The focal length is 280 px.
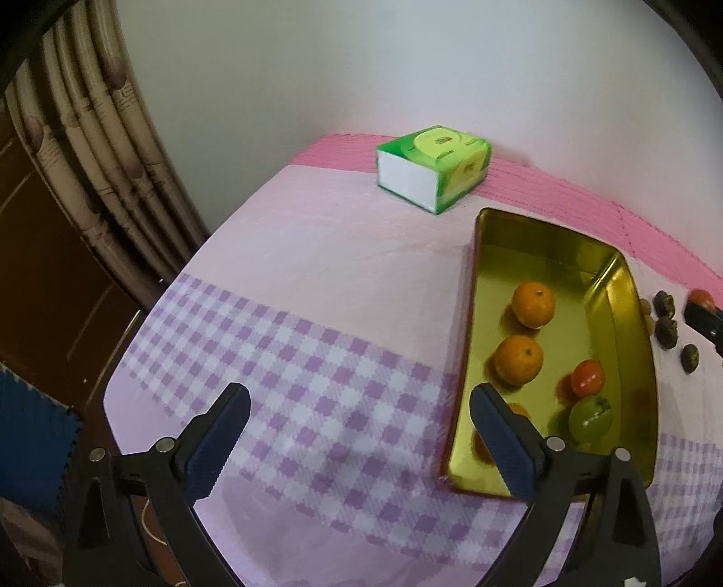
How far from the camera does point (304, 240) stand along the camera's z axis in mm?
293

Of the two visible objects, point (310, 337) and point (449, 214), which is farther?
point (449, 214)

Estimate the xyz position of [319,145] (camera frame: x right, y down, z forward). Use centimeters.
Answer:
(-7.3, -29.5, 44.5)

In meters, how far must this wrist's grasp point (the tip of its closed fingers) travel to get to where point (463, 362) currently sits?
0.066

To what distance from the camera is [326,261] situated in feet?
0.890

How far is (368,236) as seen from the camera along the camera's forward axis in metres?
0.286

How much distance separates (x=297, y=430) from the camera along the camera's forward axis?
0.181 metres

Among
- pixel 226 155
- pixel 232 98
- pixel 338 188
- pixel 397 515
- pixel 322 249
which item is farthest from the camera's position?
pixel 226 155

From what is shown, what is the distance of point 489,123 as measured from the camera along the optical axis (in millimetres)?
344

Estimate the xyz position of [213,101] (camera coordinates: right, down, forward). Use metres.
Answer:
(-0.360, -0.506, 0.475)

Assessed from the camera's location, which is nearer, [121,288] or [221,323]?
[221,323]

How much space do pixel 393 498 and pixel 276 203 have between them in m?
0.352

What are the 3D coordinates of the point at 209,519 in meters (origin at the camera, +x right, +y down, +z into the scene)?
(-0.114, 0.162, 0.141)

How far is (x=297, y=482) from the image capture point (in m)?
0.160

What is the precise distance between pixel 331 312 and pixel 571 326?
22.3 centimetres

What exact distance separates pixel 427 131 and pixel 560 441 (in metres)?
0.368

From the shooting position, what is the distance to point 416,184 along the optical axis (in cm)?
28.9

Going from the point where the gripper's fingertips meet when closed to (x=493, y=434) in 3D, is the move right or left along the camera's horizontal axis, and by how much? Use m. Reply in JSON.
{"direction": "right", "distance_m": 0.048}

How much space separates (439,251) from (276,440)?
0.737 ft

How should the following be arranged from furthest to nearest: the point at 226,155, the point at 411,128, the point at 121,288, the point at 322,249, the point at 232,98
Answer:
the point at 121,288 → the point at 226,155 → the point at 232,98 → the point at 411,128 → the point at 322,249

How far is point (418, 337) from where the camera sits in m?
0.216

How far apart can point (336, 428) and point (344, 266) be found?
0.490 ft

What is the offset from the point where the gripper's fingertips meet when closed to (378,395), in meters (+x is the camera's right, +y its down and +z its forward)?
(0.014, 0.029, 0.062)

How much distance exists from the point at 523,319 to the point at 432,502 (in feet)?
0.507

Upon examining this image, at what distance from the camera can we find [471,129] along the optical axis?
1.204 ft

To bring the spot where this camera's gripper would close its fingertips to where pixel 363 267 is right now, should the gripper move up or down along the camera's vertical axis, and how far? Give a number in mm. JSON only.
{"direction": "up", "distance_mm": 71}

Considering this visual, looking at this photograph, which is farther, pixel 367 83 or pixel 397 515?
pixel 367 83
